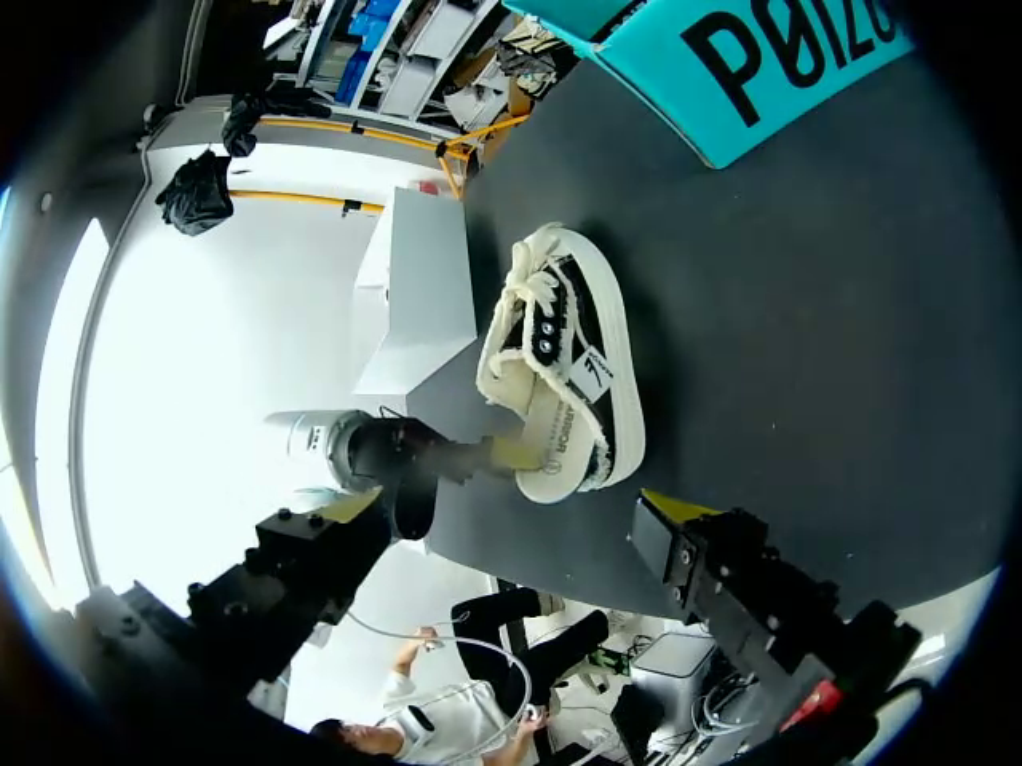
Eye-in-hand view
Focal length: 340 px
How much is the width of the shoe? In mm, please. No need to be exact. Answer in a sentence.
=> I'd put it at 138 mm.
